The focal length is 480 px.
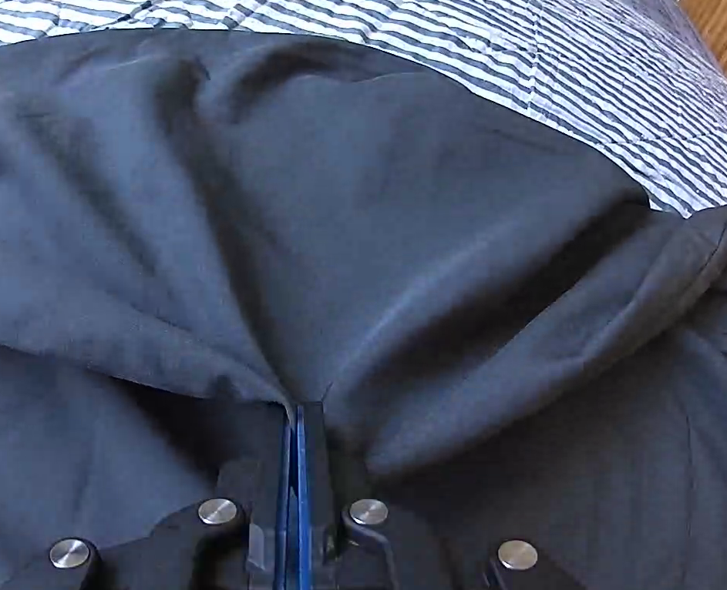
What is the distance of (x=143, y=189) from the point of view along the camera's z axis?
14.8 cm

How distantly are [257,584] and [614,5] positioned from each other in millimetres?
735

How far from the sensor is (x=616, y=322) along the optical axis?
161mm

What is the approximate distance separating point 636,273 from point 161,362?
0.178 metres

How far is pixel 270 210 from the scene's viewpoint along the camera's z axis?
16.2 centimetres

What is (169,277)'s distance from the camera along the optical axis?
0.137 meters

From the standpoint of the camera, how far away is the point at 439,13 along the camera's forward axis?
0.320m

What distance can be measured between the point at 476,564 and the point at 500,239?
0.119m

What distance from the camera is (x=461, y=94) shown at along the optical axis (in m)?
0.204

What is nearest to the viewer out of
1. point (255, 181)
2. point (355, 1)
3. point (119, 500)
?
point (119, 500)

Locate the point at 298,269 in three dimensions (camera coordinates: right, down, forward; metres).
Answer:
(-0.021, -0.008, 0.155)

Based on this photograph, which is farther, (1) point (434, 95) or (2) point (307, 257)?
(1) point (434, 95)

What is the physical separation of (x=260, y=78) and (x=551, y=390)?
0.556 feet

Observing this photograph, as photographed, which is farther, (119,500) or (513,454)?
(513,454)

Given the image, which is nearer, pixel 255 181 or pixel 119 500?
pixel 119 500

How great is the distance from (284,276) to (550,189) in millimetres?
114

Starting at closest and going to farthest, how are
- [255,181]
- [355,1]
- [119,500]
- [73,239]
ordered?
[119,500] < [73,239] < [255,181] < [355,1]

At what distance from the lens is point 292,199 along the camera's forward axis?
16.6 centimetres

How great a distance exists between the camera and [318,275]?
0.155m

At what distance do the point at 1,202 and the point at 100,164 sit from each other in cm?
4.4

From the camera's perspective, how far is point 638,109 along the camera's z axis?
335 mm

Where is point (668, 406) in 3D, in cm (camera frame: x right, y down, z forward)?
(14.5, 5.1, 18.5)

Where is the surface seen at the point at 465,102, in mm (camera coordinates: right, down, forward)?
(48, -86, 200)
